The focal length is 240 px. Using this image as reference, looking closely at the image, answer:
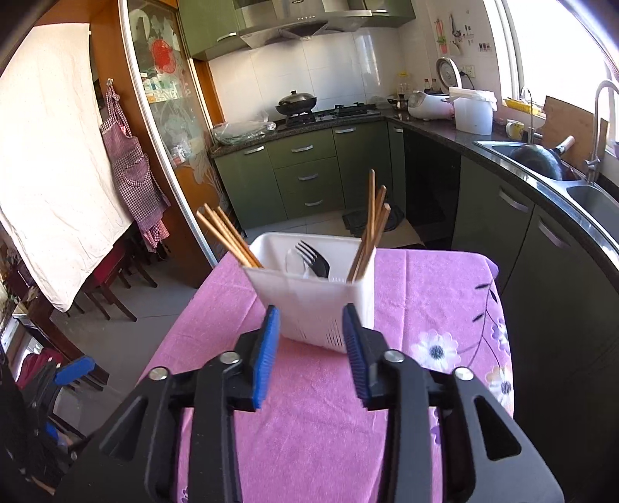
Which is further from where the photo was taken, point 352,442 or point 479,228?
point 479,228

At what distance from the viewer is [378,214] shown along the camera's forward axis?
22.0 cm

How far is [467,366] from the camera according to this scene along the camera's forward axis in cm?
24.2

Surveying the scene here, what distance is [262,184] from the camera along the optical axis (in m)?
1.72

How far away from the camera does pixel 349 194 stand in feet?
5.93

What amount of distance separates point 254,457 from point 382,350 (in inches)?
10.69

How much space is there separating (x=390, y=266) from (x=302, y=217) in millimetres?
1585

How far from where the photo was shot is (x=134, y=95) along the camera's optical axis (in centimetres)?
75.7

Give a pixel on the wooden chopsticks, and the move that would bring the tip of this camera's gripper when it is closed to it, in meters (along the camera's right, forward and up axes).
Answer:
(371, 228), offset (0.062, 0.096, 0.062)

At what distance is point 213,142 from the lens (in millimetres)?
1649

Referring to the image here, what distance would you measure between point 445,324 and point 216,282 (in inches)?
17.93

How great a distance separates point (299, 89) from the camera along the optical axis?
170.7 centimetres

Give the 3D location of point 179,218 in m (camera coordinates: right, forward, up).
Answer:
(-0.733, 1.222, 0.215)

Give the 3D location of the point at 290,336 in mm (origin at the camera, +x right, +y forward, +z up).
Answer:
(-25, 345, -123)

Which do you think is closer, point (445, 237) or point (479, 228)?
point (479, 228)

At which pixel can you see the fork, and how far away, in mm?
[315, 259], 281 mm

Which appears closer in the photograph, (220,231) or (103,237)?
(220,231)

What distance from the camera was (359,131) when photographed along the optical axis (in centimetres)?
147.6

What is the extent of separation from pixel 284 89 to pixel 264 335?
85.95 inches
